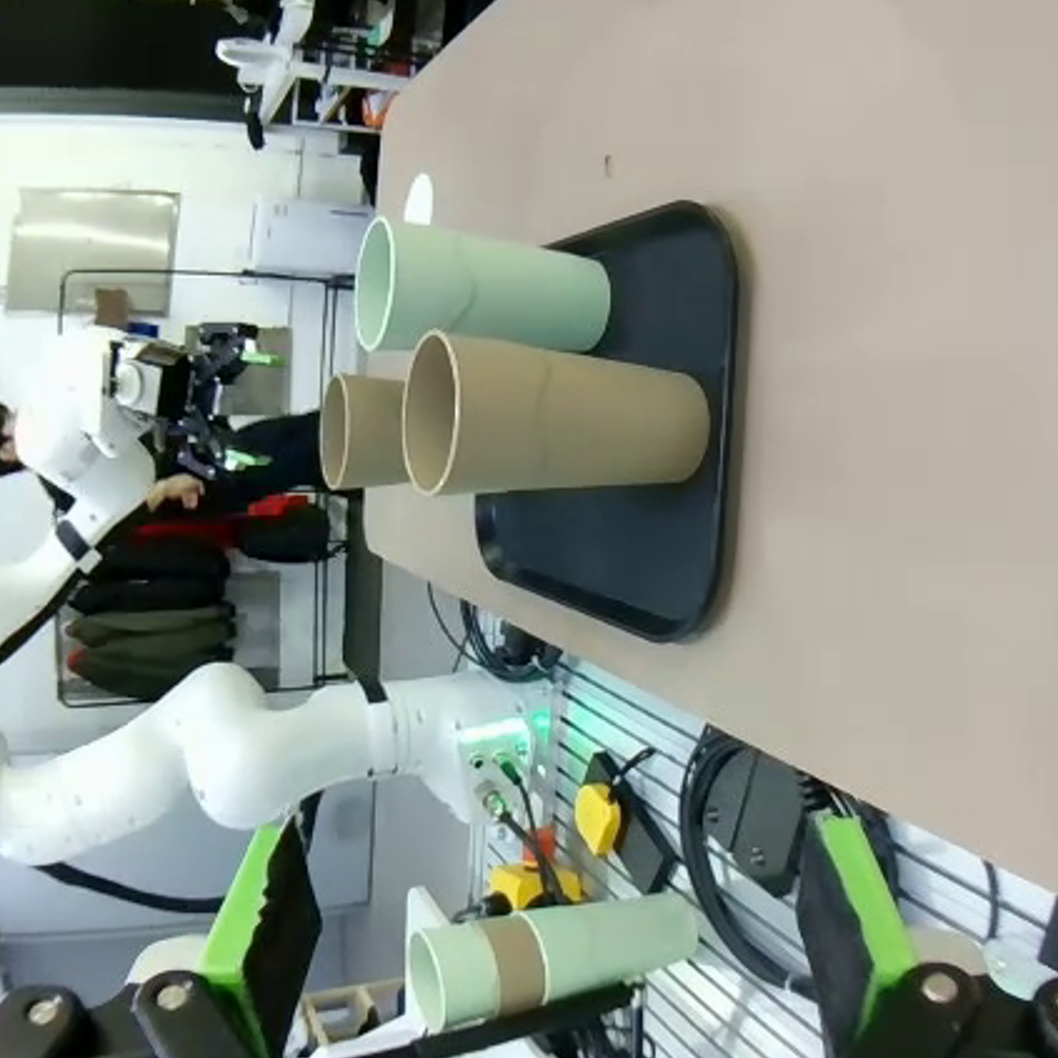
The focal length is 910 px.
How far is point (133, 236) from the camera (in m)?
3.835
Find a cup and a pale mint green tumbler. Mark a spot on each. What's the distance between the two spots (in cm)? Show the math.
Cup: pixel (503, 416), depth ≈ 43.6 cm
Pale mint green tumbler: pixel (423, 278), depth ≈ 51.7 cm
Gap in the image plane ≈ 11.3 cm
Depth gap = 51.7 - 43.6 = 8.1 cm
Straight-line distance = sqrt(gap in the image plane^2 + depth gap^2) = sqrt(11.3^2 + 8.1^2) = 13.9 cm
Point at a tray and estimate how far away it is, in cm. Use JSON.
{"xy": [624, 554], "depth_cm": 59.1}
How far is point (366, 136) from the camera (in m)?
3.627
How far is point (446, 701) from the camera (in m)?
1.009
